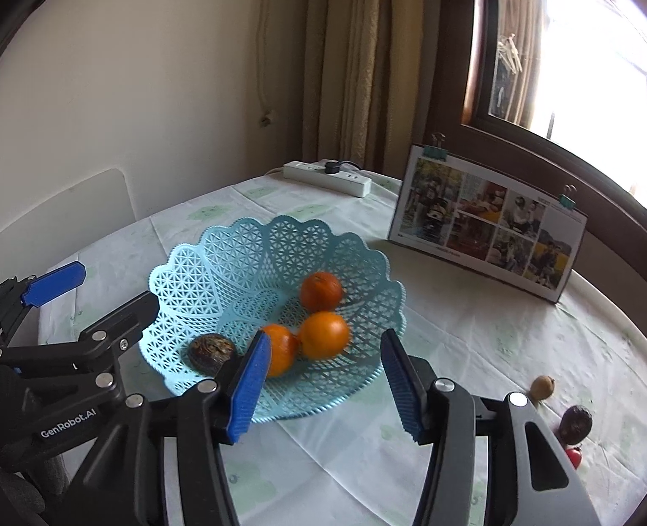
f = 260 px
Say the depth of the light-blue lattice basket at (210, 269). (in centimetres)
Answer: 25.0 cm
What's the length of the vector from the white power strip at (328, 179) to the table at (476, 328) (centimetres)?
Answer: 37.2 cm
Which one's nearer, the photo board at (489, 221) or pixel (454, 145)?
Answer: the photo board at (489, 221)
the depth at pixel (413, 395) (centimetres)?
Answer: 7.2 cm
